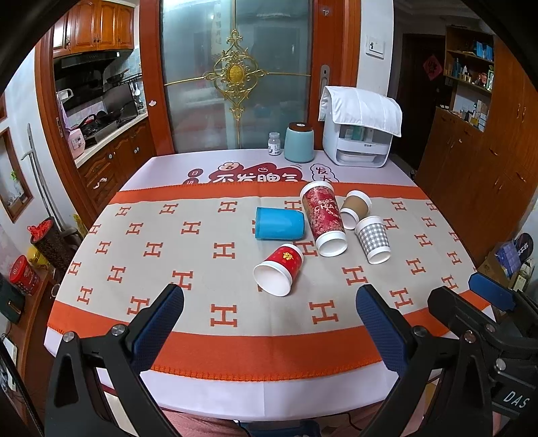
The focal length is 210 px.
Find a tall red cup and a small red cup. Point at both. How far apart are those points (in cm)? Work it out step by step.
Tall red cup: pixel (318, 199), depth ≈ 45.2 cm
Small red cup: pixel (275, 275), depth ≈ 34.9 cm
Difference across the image ≈ 17.7 cm
Depth difference = 45.2 - 34.9 = 10.3 cm
Distance = √(difference across the image² + depth difference²) = √(17.7² + 10.3²) = 20.5 cm
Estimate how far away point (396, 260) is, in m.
0.42
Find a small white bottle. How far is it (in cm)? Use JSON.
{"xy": [273, 145], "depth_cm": 76.6}
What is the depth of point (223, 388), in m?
0.24
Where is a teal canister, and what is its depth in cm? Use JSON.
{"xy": [299, 134], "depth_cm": 67.0}
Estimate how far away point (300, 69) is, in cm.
64.9
